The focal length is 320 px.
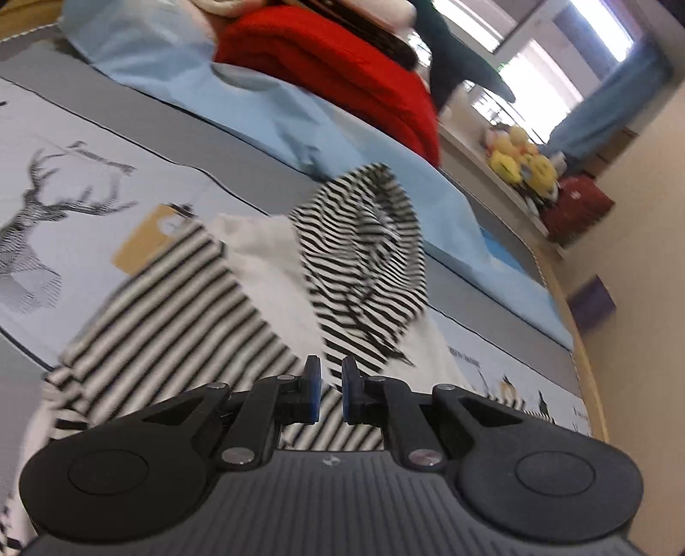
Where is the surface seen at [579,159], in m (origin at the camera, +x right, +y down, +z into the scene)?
(1.395, -0.722, 1.300)

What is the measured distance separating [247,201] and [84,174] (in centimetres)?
23.8

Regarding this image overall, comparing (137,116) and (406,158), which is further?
(406,158)

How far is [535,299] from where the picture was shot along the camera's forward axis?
87.5cm

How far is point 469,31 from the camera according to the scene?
51.58 inches

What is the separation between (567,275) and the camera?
1.209m

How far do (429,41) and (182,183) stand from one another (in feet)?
2.291

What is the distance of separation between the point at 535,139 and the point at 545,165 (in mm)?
660

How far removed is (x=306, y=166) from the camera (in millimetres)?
553

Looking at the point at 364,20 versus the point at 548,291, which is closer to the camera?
the point at 364,20

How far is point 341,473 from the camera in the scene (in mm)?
55

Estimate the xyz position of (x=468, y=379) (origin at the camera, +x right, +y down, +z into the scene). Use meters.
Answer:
(0.218, 0.149, 0.469)

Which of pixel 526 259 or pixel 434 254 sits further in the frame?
pixel 526 259

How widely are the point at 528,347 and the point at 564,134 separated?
1.426 meters

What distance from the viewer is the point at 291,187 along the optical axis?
0.514 meters

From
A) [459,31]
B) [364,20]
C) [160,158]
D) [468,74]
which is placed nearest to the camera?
[160,158]

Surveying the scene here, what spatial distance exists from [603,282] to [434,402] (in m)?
1.501

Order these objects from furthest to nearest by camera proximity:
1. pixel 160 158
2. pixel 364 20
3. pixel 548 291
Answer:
pixel 548 291 → pixel 364 20 → pixel 160 158

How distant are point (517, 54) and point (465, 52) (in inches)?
53.89

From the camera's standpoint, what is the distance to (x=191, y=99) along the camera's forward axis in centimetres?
48.3

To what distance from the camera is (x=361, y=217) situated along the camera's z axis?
51.9 cm

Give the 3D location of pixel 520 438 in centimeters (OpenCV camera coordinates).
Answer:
(4.4, 3.5, 5.9)

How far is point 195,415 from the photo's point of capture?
73 mm
